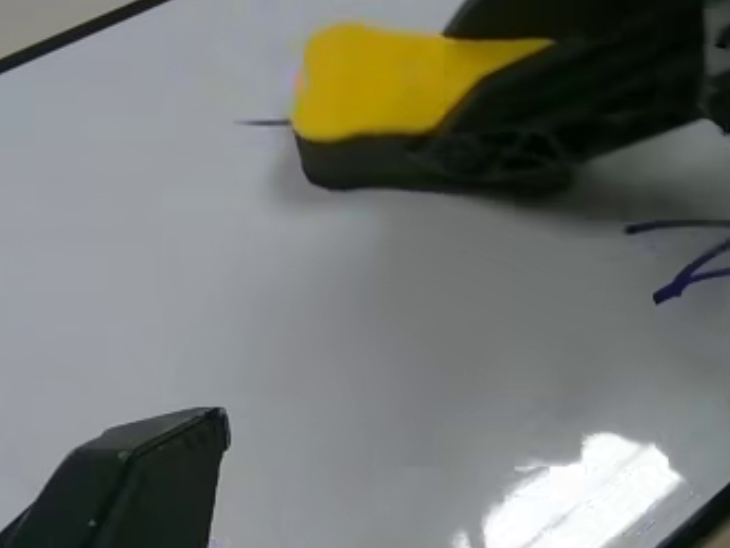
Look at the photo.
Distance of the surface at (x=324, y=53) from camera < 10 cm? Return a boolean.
false

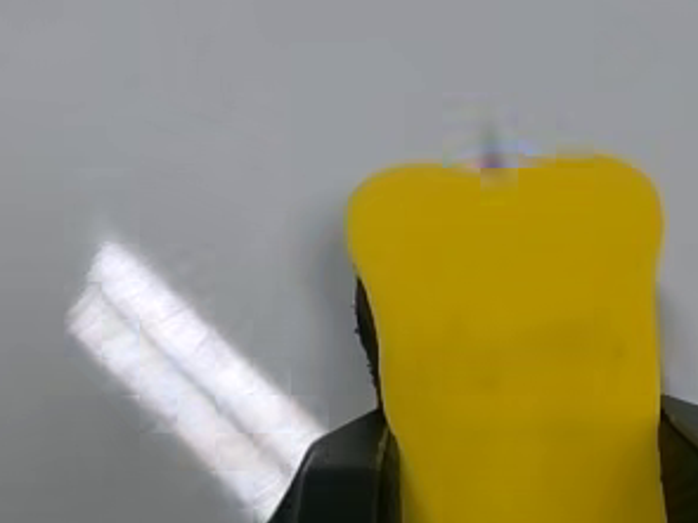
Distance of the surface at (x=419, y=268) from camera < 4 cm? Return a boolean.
false

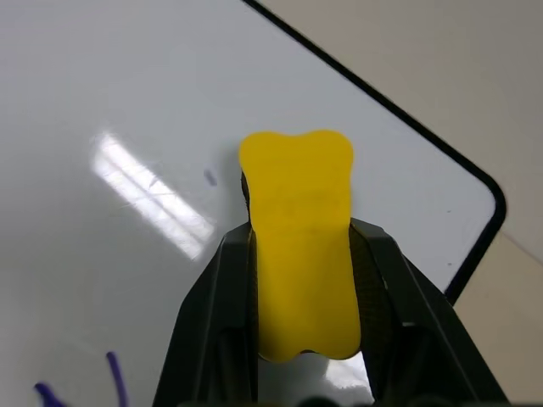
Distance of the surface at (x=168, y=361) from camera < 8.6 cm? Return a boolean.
true

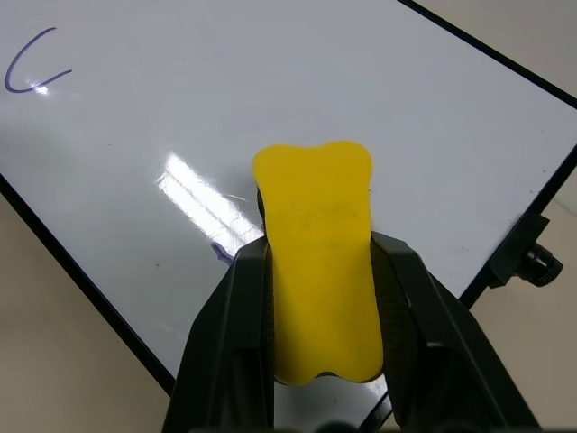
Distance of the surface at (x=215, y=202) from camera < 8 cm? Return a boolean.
false

